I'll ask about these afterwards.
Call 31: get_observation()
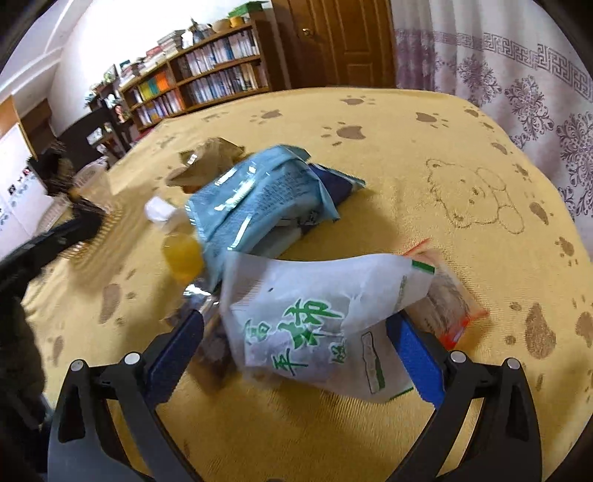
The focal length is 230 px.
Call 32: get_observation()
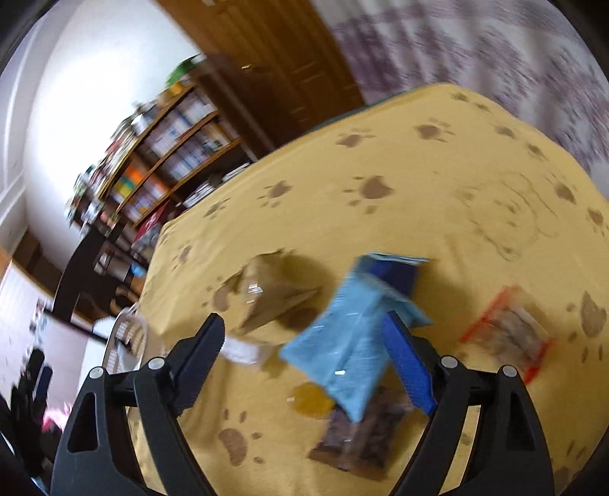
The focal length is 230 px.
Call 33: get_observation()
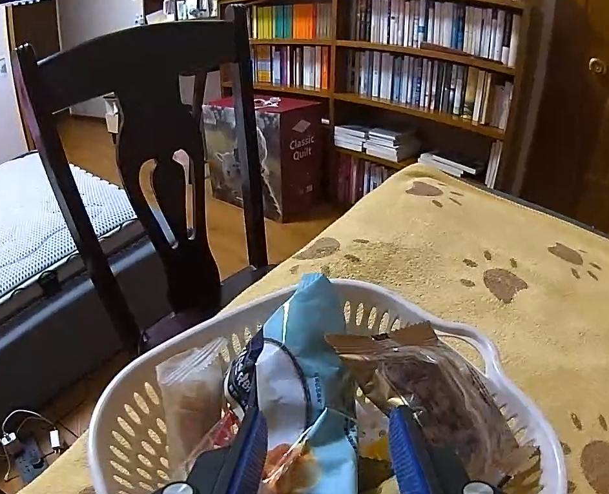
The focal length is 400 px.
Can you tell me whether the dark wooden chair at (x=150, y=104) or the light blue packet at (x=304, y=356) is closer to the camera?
the light blue packet

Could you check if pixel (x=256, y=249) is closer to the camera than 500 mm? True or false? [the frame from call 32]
true

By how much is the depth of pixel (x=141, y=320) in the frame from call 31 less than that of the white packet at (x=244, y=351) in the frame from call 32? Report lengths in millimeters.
68 mm

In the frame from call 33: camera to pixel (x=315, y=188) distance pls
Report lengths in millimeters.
1958 mm

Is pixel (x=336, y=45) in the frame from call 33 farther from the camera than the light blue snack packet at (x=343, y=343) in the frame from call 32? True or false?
true

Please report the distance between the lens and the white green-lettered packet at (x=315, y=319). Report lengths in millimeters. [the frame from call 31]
94 mm

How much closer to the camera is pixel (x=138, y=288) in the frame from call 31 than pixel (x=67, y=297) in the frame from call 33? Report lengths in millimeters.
822 mm

